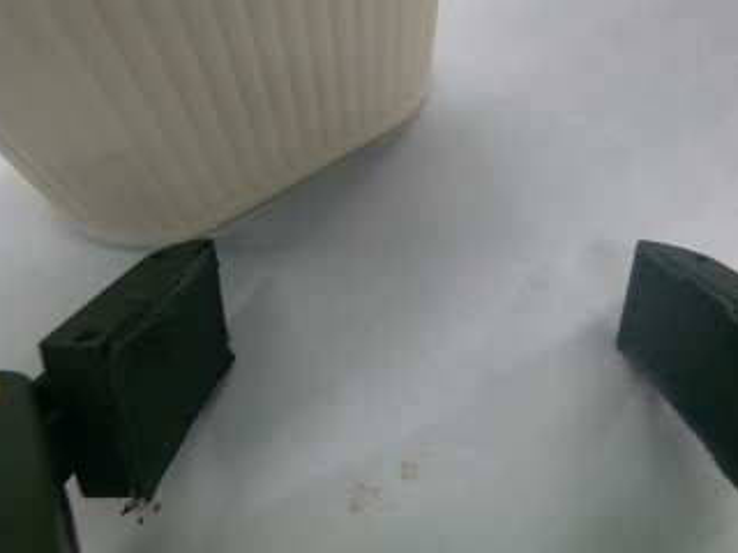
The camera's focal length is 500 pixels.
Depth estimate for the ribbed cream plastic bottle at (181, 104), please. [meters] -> 0.086 m.
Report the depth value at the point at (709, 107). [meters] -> 0.130 m.
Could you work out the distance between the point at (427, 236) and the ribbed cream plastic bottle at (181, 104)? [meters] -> 0.057 m.
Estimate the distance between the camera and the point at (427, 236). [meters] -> 0.115 m.
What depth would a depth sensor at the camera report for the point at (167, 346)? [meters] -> 0.076 m.
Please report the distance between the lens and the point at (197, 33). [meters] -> 0.078 m.
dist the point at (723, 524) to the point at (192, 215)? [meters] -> 0.118 m.
